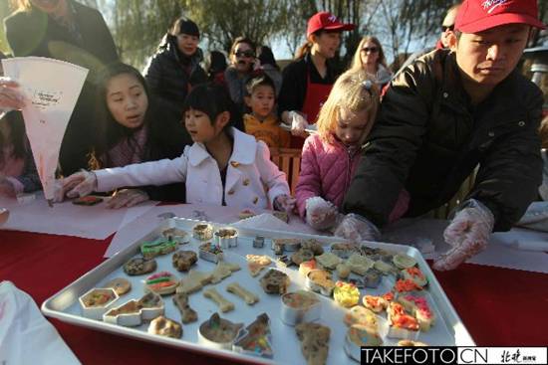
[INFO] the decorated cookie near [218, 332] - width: 0.07 m
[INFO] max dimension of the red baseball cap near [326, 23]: 0.23 m
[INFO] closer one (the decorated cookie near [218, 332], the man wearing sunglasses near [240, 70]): the decorated cookie
